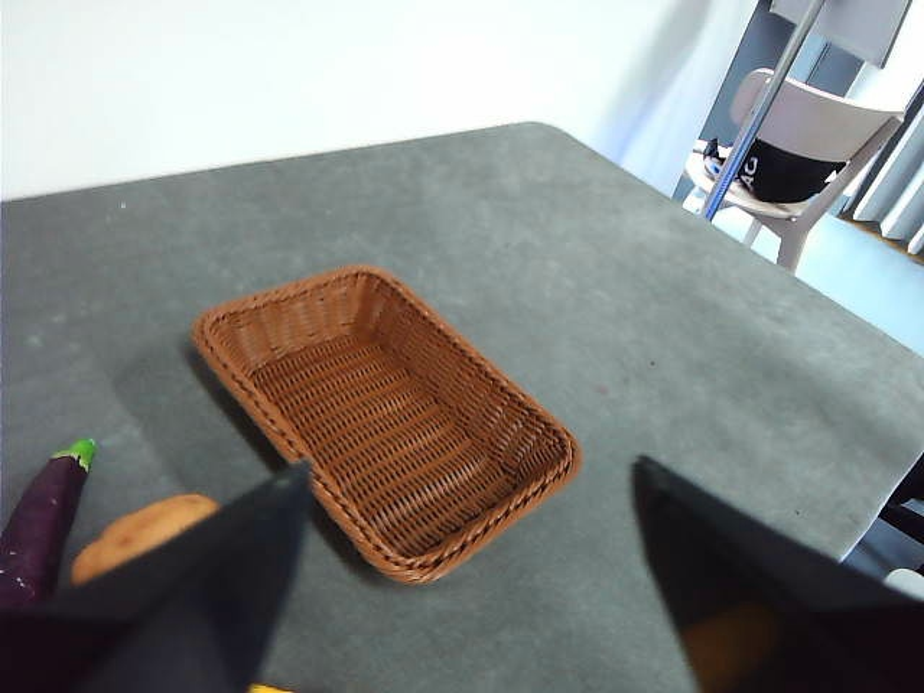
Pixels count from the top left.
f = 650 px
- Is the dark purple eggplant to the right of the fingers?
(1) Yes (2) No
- 2
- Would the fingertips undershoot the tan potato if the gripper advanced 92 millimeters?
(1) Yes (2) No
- 1
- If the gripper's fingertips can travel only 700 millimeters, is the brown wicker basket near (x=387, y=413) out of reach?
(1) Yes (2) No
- 2
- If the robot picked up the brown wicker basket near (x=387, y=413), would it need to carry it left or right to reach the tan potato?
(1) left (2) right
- 1
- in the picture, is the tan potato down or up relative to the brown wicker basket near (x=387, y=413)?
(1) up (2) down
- 2
